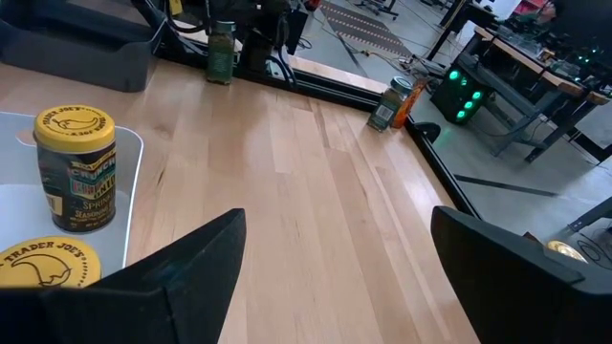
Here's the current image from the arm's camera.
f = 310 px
### Which side border of the image, right or left, has less space between it and the yellow cap located at 73,127?
Left.

### To spot the white tray located at 26,224 near the end of an edge-to-edge sweep of the photo, should the sweep begin at the right or left edge?
Right.

